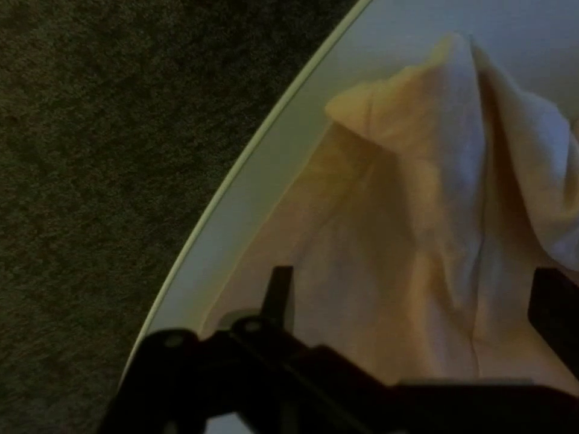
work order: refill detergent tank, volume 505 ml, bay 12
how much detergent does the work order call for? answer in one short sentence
it calls for 505 ml of detergent.
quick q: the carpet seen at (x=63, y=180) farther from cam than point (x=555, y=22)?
yes
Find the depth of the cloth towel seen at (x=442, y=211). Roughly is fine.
roughly 162mm
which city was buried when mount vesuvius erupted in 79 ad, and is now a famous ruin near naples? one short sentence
pompeii was buried by that eruption.
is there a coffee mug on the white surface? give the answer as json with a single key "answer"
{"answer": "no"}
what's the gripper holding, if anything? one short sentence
it doesn't look like it's holding anything.
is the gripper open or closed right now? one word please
open
